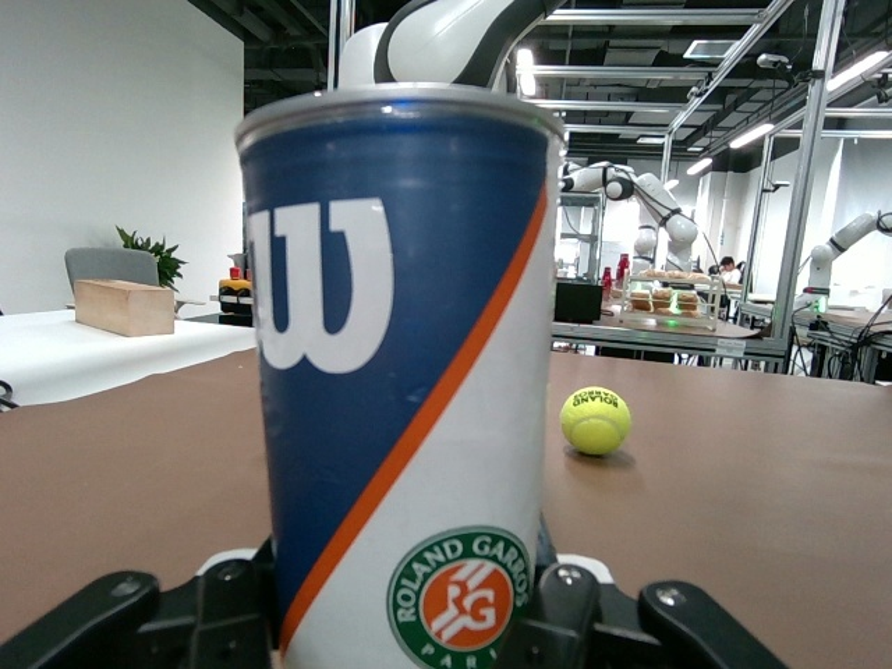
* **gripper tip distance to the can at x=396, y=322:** 3.8 inches
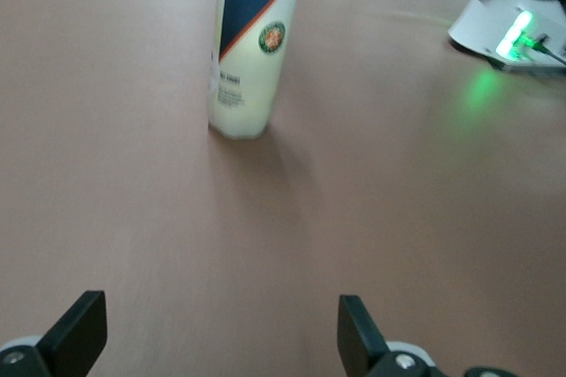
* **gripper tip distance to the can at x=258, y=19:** 10.2 inches
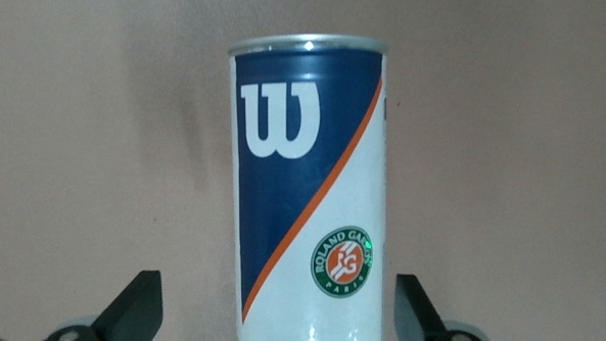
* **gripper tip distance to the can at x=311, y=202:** 1.7 inches
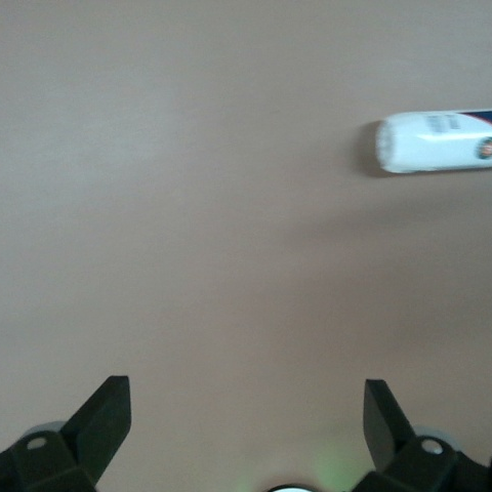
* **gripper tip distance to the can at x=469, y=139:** 17.5 inches
